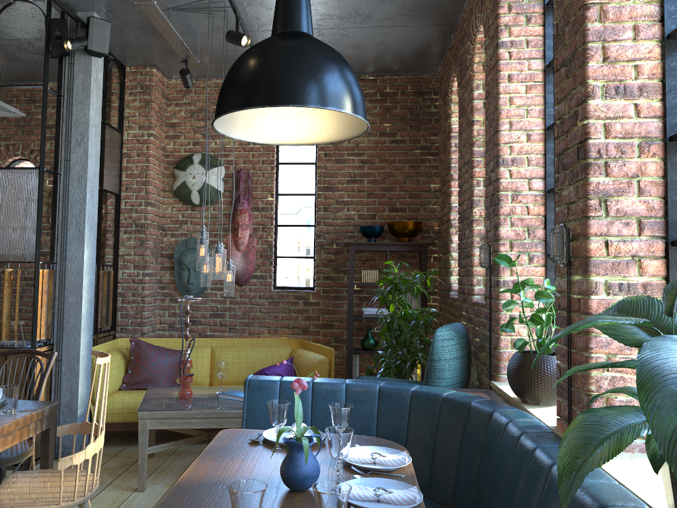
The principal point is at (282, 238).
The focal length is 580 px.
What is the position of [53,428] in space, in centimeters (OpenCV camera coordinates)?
(-112, 93, 284)

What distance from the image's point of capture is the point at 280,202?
19.0 ft

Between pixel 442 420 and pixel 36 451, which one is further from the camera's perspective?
pixel 36 451

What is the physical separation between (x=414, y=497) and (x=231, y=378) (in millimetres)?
3553

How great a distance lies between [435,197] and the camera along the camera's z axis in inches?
216

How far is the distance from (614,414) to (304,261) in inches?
175

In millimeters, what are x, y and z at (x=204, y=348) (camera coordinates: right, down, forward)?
(-716, 998, 5325)

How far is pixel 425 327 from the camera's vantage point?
14.7ft

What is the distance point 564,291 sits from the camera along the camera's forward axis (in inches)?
83.7

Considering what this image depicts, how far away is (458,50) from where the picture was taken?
4450mm

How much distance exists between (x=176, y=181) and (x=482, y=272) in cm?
311

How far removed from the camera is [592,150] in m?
1.95

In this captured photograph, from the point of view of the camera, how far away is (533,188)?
3137 millimetres

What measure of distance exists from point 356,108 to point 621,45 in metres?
0.95

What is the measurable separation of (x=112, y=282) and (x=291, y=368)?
1824 millimetres

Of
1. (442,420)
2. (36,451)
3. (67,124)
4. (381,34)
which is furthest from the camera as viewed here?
(381,34)

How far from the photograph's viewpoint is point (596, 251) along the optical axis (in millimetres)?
1928

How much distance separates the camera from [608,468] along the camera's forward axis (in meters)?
1.72

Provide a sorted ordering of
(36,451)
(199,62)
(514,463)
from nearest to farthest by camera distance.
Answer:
(514,463)
(36,451)
(199,62)

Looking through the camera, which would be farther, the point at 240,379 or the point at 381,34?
the point at 240,379

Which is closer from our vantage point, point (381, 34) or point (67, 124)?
point (67, 124)

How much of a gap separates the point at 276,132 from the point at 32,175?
8.47ft

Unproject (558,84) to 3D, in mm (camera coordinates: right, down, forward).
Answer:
(1049, -590, 2224)
